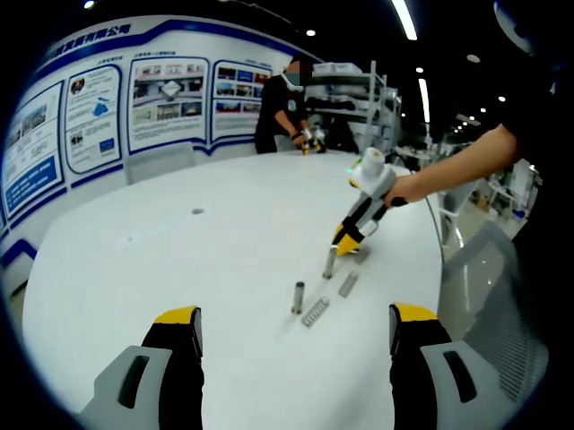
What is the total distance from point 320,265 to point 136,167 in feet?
3.31

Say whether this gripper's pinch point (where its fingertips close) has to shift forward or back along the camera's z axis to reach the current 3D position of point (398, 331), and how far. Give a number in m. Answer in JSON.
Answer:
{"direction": "back", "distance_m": 0.045}

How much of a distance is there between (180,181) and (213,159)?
5.469 feet

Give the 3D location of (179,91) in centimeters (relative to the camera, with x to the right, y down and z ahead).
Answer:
(-122.4, -139.5, 145.3)

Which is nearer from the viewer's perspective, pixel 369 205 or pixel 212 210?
pixel 369 205

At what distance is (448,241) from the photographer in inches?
35.60

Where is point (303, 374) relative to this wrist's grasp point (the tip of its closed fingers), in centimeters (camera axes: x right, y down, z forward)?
(1.0, 12.2, 5.0)

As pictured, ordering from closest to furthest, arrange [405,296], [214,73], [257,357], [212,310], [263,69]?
[257,357] < [212,310] < [405,296] < [214,73] < [263,69]

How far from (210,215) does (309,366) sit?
1.406ft

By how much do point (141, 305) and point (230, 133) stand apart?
7.988ft

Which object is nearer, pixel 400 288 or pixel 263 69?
pixel 400 288

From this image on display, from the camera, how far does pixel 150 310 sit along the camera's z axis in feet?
0.68

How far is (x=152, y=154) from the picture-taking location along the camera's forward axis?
0.77 meters

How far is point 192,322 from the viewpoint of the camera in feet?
0.26

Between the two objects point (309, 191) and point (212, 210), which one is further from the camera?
point (309, 191)

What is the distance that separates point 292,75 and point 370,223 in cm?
157.9

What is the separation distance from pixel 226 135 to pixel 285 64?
1.58m

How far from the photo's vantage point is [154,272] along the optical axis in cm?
27.4

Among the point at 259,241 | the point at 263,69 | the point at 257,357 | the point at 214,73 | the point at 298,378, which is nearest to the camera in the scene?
the point at 298,378

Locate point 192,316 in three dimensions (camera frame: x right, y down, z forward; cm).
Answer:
(-5.4, 5.3, 8.3)

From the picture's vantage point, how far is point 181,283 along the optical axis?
268 millimetres

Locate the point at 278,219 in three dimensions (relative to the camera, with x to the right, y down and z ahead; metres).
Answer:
(-0.035, 0.001, 0.481)

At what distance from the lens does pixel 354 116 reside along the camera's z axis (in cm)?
219.6

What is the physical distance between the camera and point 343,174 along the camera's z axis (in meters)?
0.96

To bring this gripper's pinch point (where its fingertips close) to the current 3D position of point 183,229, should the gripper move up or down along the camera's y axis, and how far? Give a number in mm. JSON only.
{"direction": "up", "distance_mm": 34}

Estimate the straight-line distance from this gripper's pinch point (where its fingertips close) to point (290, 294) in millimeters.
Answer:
173

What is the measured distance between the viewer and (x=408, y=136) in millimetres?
3898
